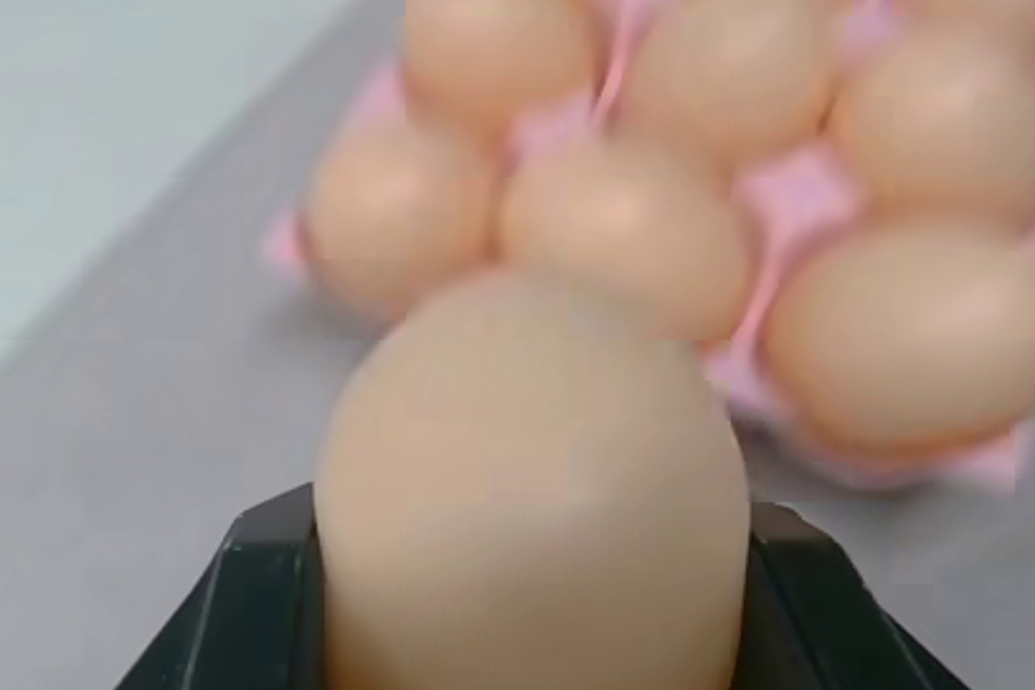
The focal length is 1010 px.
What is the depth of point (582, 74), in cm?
18.9
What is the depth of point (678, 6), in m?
0.180
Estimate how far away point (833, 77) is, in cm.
17.4
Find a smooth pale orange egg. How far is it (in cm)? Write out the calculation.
Pixel: (627, 219)
Opposite edges: (517, 172), (752, 280)
Size in the image = sqrt((752 - 517)^2 + (280 - 172)^2) = 259 px
Actual size: about 4.2 cm
Distance from the camera = focal length * actual size / size in the image = 1010 * 4.2 / 259 = 16.4 cm
